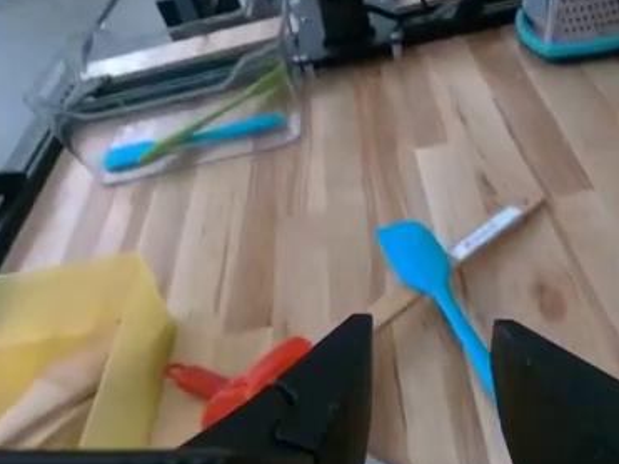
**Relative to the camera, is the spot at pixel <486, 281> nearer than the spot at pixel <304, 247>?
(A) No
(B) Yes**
(B) Yes

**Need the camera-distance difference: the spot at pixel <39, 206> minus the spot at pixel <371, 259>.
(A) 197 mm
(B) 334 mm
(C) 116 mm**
(A) 197 mm

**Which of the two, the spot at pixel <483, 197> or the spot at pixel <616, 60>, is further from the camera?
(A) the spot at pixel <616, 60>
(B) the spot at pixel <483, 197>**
(A) the spot at pixel <616, 60>

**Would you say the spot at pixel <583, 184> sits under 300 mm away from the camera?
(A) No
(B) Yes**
(A) No

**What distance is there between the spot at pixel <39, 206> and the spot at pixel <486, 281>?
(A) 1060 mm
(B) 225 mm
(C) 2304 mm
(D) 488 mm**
(D) 488 mm

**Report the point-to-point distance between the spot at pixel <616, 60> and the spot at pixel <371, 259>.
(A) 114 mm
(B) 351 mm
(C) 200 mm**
(B) 351 mm

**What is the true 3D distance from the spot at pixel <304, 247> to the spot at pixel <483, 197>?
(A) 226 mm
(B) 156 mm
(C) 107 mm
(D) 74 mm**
(B) 156 mm

